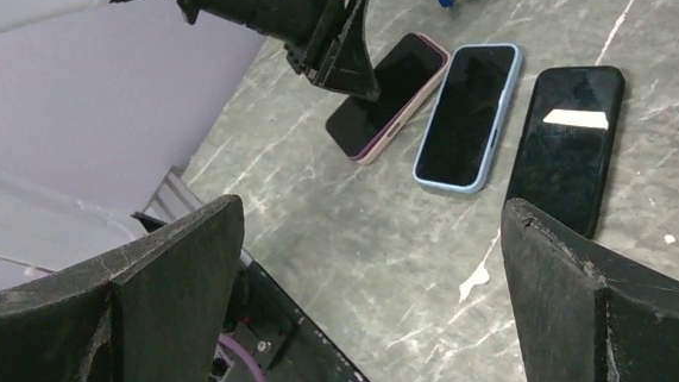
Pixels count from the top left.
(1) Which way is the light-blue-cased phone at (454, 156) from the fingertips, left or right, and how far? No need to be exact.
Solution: 6 centimetres to the right
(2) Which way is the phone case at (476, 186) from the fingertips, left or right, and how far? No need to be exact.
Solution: 8 centimetres to the right
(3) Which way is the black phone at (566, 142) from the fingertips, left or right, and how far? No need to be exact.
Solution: 15 centimetres to the right
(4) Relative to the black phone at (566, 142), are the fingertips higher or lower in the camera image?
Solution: lower
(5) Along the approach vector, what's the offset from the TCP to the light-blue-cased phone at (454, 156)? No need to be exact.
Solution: 22 centimetres
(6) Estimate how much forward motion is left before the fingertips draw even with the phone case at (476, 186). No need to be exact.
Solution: 18 centimetres
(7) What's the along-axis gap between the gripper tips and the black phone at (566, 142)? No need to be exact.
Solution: 19 centimetres
